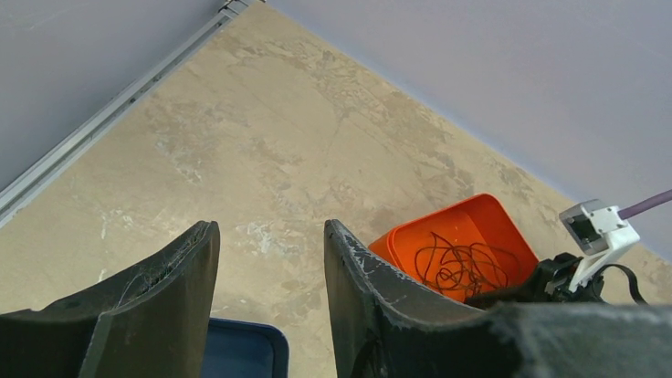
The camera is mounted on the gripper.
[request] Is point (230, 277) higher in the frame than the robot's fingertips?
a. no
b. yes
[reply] a
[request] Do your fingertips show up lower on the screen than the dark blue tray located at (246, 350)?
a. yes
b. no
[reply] b
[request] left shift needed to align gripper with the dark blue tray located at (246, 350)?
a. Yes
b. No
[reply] a
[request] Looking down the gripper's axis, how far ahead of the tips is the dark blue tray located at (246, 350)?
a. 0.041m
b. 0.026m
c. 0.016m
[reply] a
